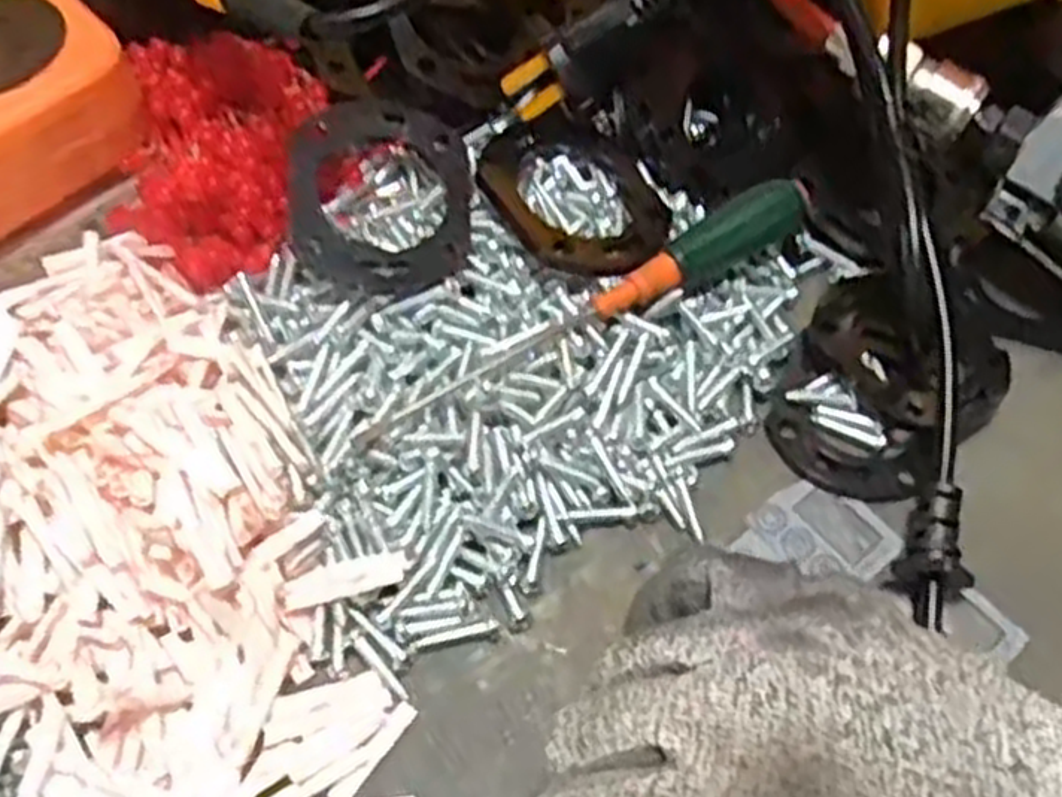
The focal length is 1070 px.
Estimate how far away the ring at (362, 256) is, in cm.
29.7
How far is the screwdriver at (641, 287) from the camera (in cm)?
29.7
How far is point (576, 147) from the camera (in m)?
0.305
